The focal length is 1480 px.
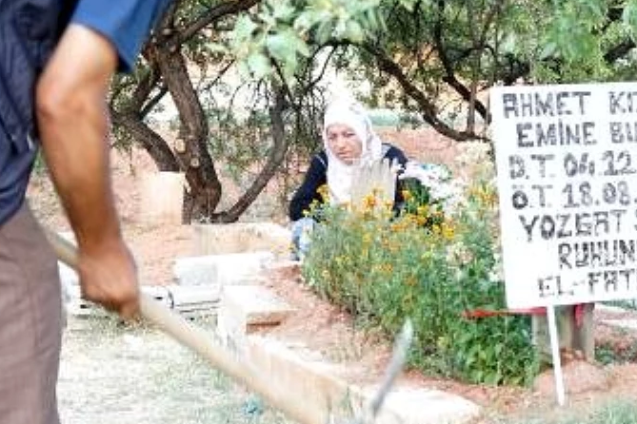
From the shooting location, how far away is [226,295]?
7323 mm

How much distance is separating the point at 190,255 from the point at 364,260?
4.12 meters

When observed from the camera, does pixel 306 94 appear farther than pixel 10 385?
Yes

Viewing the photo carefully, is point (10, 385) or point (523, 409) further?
point (523, 409)

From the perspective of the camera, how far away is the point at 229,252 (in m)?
10.3

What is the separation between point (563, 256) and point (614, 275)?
0.75ft

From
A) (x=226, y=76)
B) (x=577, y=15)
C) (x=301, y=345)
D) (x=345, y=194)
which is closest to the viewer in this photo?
(x=577, y=15)

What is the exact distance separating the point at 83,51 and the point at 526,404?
2.73m

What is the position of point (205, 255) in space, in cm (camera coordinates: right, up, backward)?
(-78, -30, -1028)

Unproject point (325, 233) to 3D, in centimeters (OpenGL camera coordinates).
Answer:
(3, -10, -699)

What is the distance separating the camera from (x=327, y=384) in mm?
5595

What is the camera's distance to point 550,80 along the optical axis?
10.9 metres

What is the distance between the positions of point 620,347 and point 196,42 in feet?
25.0

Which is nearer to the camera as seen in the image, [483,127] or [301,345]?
[301,345]

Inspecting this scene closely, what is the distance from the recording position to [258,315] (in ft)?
21.9

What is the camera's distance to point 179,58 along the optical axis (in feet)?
41.0

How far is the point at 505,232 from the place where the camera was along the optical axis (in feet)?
17.1

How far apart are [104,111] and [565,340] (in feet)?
10.1

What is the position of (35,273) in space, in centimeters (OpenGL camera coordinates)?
(-59, -13, -312)

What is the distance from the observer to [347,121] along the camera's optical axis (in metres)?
8.08

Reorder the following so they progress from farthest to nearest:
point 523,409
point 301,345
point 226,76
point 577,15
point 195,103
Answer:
point 226,76 → point 195,103 → point 301,345 → point 523,409 → point 577,15

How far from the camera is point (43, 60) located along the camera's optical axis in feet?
10.0

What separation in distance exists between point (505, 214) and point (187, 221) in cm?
825
